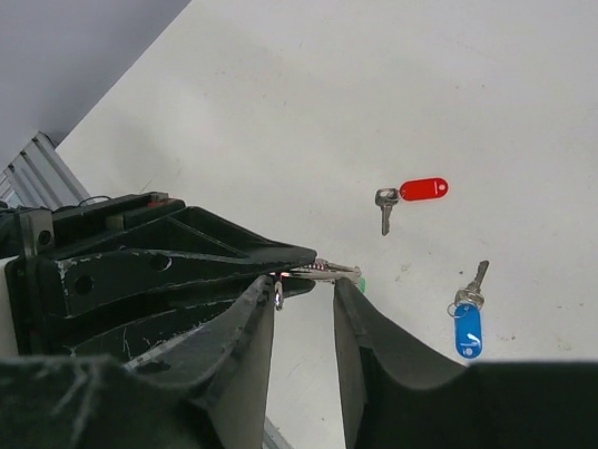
Give me the depth of the surface at (x=341, y=158). Give it in centimeters. 50.0
the depth at the surface at (x=477, y=152)? Give it in centimeters. 44.5
Work out how far the surface at (x=268, y=120) is from the camera's viewpoint. Give it in centimeters. 55.9
7 cm — is the surface at (x=35, y=349) closer than that to the camera? (Y/N) N
From the camera, how far is the surface at (x=8, y=90)? Give it in centimeters. 66.0
Which is farther out, the surface at (x=428, y=435) or the surface at (x=294, y=158)? surface at (x=294, y=158)
